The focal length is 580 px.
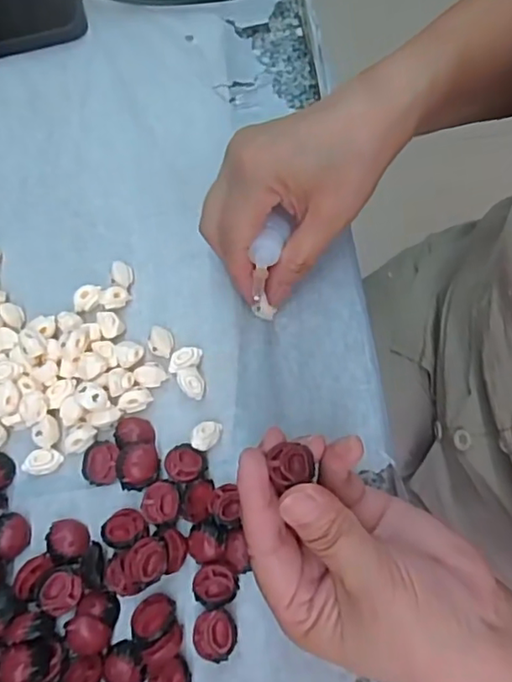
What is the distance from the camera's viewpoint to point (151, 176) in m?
0.350

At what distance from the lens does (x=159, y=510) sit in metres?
0.280

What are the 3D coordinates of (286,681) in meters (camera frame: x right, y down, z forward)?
(0.014, 0.144, 0.258)

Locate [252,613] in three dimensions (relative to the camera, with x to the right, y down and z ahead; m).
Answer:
(-0.001, 0.120, 0.267)

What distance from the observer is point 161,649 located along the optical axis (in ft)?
0.829

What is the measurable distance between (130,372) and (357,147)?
0.157m

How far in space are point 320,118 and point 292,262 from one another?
0.072 meters

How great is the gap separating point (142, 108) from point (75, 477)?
0.225m

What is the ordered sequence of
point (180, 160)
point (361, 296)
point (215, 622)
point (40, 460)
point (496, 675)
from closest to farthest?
1. point (496, 675)
2. point (215, 622)
3. point (40, 460)
4. point (361, 296)
5. point (180, 160)

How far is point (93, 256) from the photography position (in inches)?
13.21

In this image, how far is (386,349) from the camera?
0.411 meters

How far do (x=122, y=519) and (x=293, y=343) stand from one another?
0.120 metres

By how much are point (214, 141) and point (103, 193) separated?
0.074 metres

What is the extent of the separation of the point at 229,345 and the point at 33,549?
13.3 cm

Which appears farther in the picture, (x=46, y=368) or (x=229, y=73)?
(x=229, y=73)

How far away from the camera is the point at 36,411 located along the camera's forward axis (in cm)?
29.2

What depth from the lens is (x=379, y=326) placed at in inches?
16.63

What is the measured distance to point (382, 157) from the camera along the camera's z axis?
0.274 m

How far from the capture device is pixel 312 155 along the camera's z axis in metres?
0.264

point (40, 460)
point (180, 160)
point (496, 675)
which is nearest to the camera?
point (496, 675)

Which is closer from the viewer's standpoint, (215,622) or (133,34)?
(215,622)

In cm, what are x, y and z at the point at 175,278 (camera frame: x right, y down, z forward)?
(-4.5, -3.5, 32.7)

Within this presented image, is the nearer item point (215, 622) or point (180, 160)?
point (215, 622)
